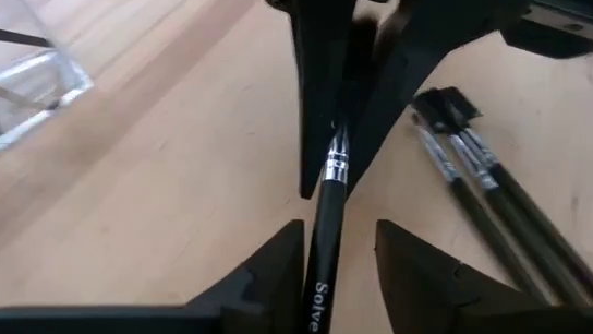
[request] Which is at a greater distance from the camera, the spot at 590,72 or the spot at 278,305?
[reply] the spot at 590,72
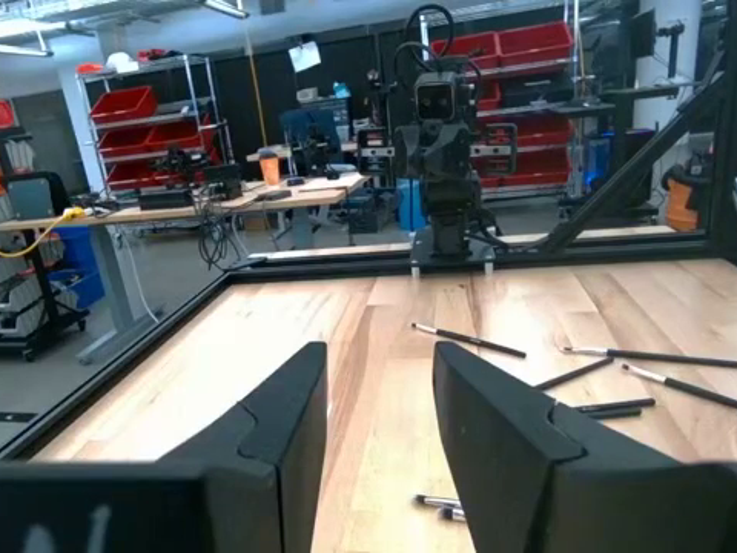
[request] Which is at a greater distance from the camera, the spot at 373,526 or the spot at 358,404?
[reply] the spot at 358,404
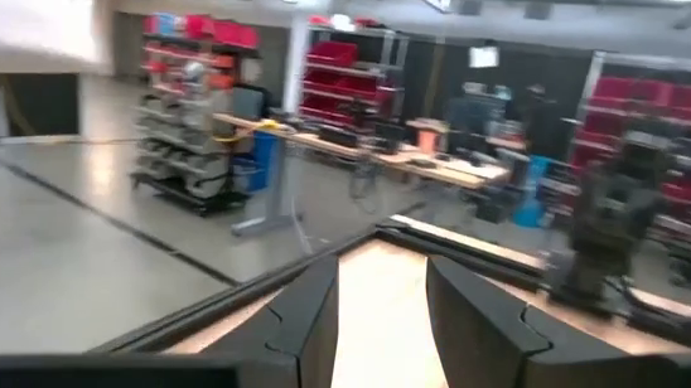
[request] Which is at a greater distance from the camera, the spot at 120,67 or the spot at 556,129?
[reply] the spot at 120,67
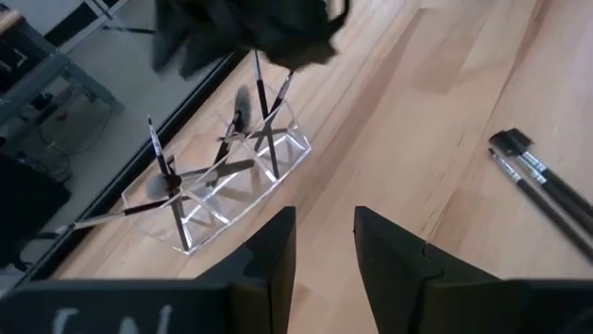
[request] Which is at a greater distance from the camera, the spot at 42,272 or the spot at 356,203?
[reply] the spot at 42,272
